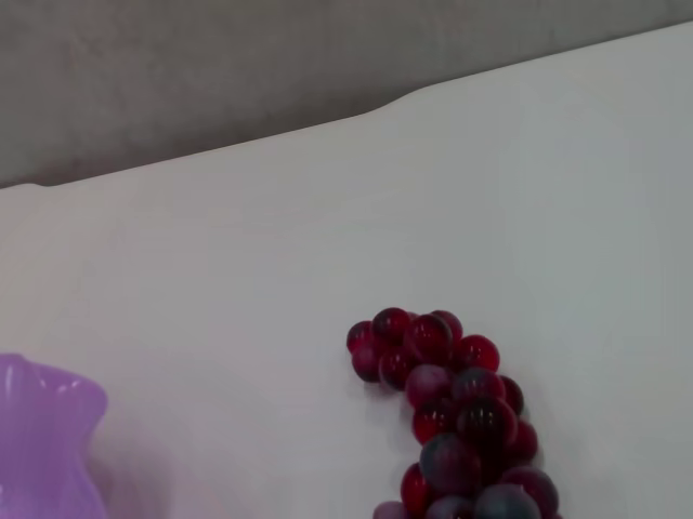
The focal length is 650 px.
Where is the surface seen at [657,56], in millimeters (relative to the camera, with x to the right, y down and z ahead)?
(210, -142, 458)

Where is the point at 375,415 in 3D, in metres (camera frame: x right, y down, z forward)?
(0.009, 0.067, 0.284)

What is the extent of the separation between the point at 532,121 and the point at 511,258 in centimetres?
14.5

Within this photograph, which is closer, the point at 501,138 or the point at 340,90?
the point at 501,138

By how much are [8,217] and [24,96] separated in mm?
112

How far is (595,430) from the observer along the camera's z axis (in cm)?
24.6

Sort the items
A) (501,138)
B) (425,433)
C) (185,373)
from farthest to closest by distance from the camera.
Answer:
(501,138)
(185,373)
(425,433)

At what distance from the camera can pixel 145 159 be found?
0.63m

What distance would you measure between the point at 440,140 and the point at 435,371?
241 mm

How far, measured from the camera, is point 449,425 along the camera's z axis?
9.20 inches

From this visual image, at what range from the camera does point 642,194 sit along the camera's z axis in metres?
0.35

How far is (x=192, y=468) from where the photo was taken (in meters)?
0.29

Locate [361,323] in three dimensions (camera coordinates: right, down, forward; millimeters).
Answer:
(3, 29, 306)

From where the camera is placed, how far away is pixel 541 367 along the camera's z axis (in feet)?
0.91

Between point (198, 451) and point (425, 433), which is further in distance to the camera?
point (198, 451)

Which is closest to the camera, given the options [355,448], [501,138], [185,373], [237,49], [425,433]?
[425,433]

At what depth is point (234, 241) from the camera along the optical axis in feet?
1.43

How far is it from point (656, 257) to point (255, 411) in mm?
200

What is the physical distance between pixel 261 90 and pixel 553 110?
251 millimetres

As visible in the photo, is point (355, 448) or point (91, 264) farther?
point (91, 264)

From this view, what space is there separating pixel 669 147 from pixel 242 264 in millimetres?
259

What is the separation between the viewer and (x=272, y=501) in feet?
0.87

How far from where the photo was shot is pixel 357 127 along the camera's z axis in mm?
515
